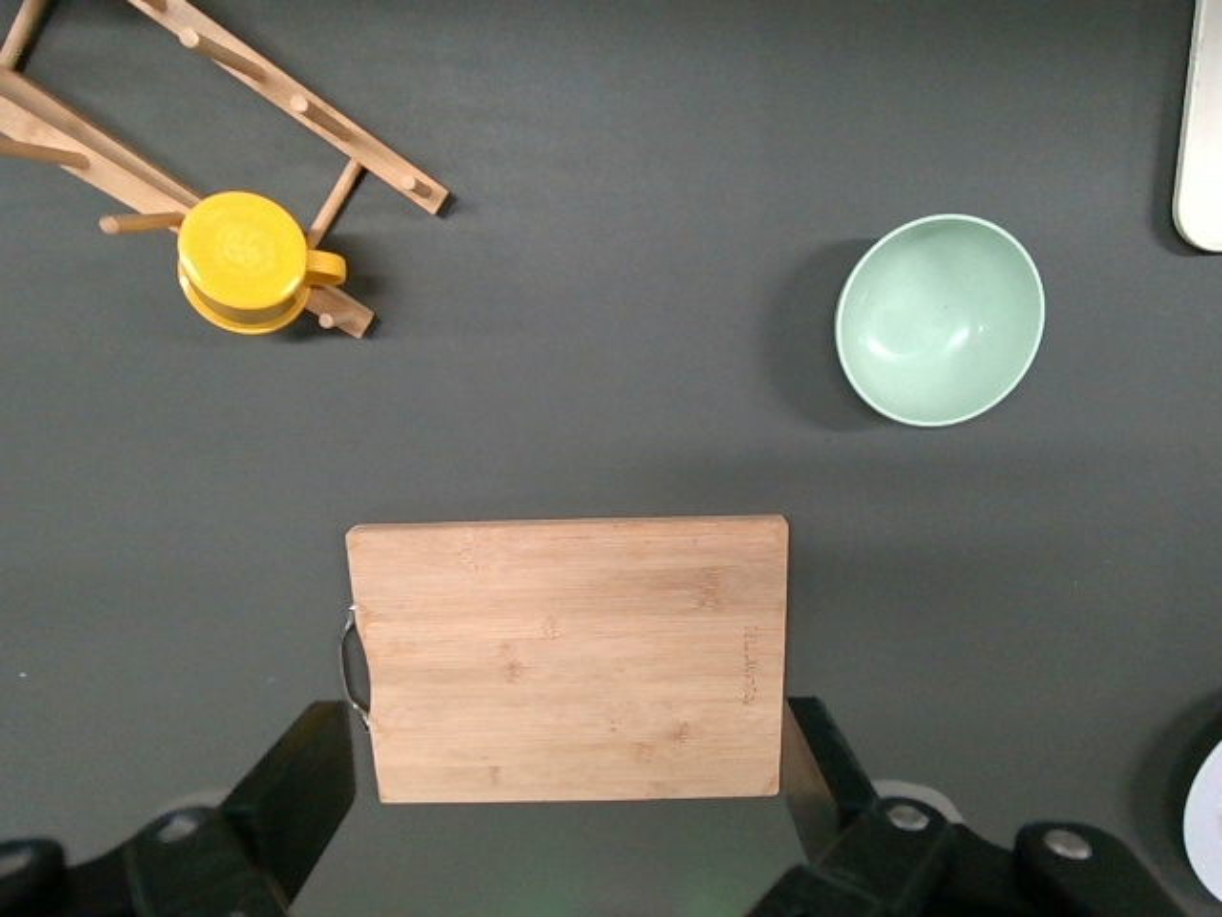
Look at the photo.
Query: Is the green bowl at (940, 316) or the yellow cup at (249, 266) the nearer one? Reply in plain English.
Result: The nearer one is the yellow cup.
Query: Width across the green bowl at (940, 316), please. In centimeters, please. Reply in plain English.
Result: I'd estimate 13.1 cm.
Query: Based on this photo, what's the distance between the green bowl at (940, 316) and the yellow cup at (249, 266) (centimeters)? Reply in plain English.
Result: Somewhere around 44.5 cm.
